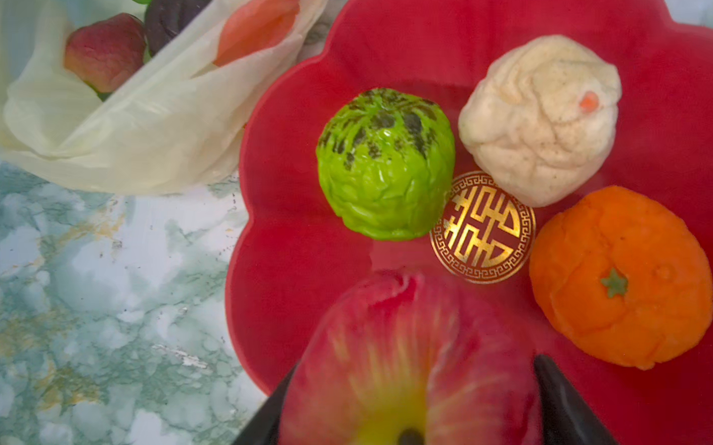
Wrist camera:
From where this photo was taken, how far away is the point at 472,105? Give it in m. 0.137
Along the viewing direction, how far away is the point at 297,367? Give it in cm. 8.1
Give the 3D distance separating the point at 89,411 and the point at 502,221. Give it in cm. 30.2
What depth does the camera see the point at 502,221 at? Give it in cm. 18.0
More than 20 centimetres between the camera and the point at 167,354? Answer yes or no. yes
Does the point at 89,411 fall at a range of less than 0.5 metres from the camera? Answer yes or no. yes
